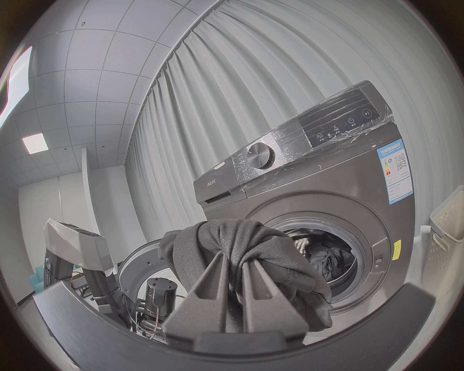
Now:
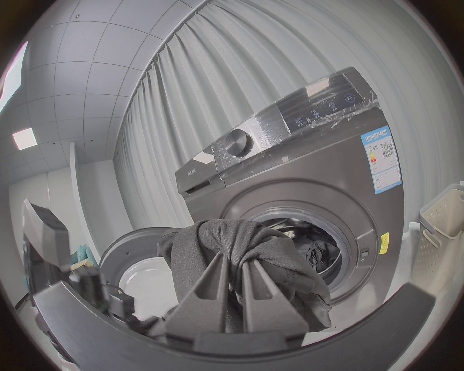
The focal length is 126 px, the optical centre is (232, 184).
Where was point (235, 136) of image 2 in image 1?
[257, 150]
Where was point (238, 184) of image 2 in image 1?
[260, 196]
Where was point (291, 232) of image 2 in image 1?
[306, 239]
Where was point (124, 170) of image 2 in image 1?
[135, 176]
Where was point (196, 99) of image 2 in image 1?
[208, 108]
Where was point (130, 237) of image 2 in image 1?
[151, 247]
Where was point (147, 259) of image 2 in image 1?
[167, 268]
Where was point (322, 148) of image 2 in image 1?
[341, 162]
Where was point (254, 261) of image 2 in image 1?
on the gripper
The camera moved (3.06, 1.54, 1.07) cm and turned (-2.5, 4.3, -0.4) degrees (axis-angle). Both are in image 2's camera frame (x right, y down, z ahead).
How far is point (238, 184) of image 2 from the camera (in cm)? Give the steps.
Same point in image 1: (260, 196)
Lens distortion: small
Without the rotation = (260, 196) rotated by (2.5, -4.3, 0.4) degrees = (250, 191)
Shift in x = 250 - 238 = 12 px
Pixels from centre = 250 - 232 = 18 px
Depth = (focal length * move right - pixels from centre * move ahead) / shift = (126 * 3.06 - 18 * 1.07) / 12 = (385.56 - 19.26) / 12 = 366.3 / 12 = 30.5 cm
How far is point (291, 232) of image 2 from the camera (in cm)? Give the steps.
Same point in image 1: (306, 239)
Lens distortion: too large to triangulate
Depth ~ 54.9 cm
